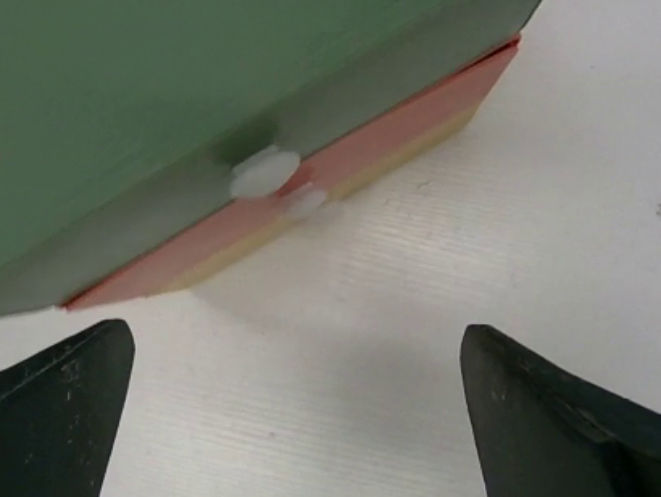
- Which way is the green-topped drawer box at (x=165, y=28) from the gripper, left or right?
- Left
